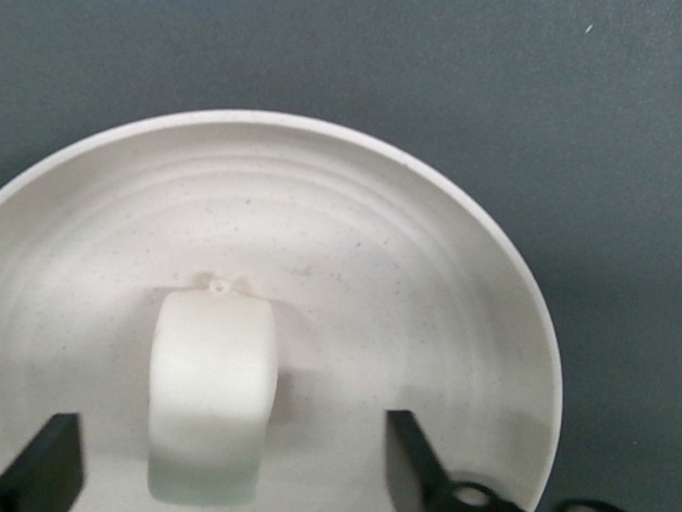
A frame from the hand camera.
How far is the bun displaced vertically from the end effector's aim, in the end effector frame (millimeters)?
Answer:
up: 23mm
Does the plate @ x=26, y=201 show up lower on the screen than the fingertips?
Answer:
no
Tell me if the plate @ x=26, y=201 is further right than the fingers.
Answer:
no
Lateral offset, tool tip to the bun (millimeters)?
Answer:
left: 4mm
